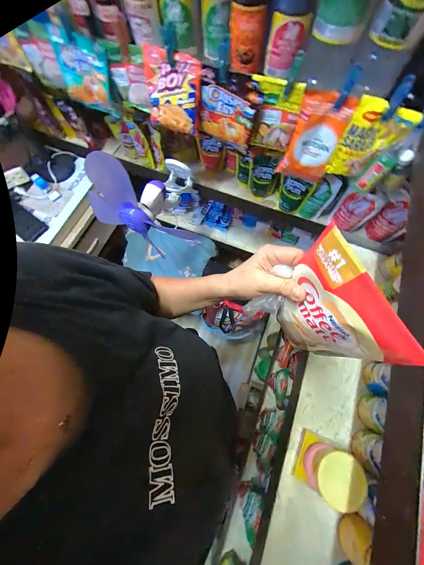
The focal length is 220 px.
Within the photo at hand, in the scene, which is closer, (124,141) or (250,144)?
(250,144)

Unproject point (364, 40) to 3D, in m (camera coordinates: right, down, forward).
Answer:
(0.221, -0.351, 0.320)

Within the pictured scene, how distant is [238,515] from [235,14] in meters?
1.184

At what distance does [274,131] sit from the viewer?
43.7 cm

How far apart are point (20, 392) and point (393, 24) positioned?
587 mm

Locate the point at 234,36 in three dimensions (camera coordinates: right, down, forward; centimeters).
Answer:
(3.6, -40.3, 36.1)

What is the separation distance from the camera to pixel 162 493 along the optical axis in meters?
0.183

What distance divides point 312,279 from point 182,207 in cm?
89.0

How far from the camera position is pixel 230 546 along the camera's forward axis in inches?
25.24

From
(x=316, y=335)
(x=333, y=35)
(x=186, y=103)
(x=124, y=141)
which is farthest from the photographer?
(x=124, y=141)

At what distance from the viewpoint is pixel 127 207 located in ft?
1.615

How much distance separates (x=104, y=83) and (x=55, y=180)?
36.6 centimetres

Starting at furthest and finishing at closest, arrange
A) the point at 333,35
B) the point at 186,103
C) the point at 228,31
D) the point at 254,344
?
the point at 254,344 → the point at 186,103 → the point at 228,31 → the point at 333,35

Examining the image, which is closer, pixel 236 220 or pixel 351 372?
pixel 351 372

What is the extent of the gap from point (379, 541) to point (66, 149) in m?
1.151

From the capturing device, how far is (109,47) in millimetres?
430

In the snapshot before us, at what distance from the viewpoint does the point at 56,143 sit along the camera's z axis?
798mm

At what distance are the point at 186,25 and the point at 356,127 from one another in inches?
13.65

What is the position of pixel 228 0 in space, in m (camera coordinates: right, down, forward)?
(0.023, -0.404, 0.316)

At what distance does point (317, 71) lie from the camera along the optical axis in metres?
0.360

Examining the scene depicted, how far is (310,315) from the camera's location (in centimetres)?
24.0

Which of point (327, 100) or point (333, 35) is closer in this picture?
point (333, 35)

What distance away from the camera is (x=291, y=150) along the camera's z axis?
0.447 meters
